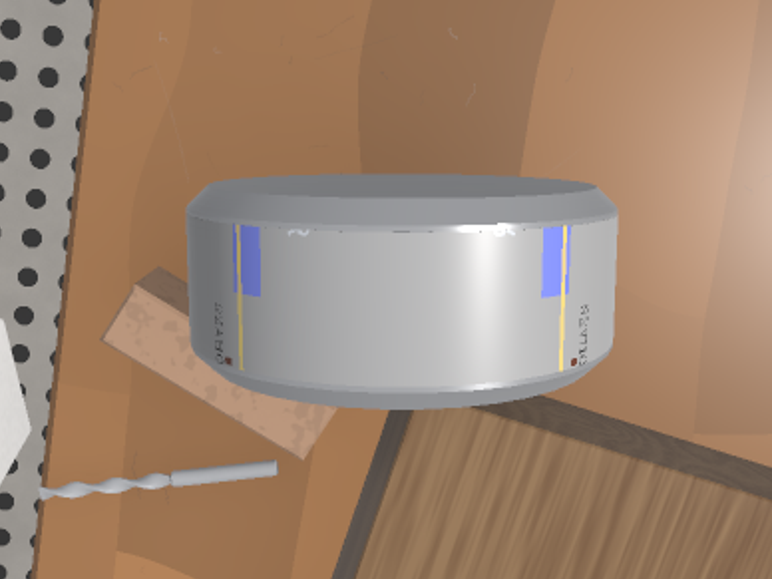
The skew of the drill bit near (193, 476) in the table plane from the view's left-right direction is 5 degrees.
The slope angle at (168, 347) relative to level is 0 degrees.
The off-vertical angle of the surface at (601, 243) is 35 degrees.
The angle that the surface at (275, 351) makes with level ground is 33 degrees.
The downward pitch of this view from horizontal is 80 degrees.
